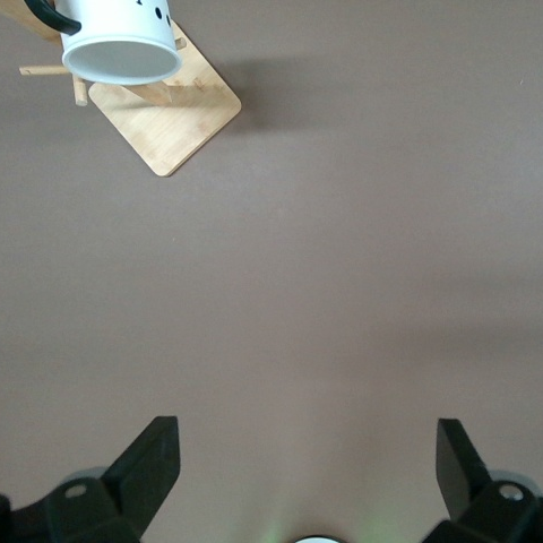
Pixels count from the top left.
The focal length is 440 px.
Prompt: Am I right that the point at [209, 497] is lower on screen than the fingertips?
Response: yes

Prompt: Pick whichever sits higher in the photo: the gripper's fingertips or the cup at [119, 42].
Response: the cup at [119, 42]

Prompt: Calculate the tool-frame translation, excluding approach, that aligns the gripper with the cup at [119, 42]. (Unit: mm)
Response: 158 millimetres left / 228 millimetres up

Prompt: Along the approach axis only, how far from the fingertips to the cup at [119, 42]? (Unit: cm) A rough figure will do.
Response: 19 centimetres

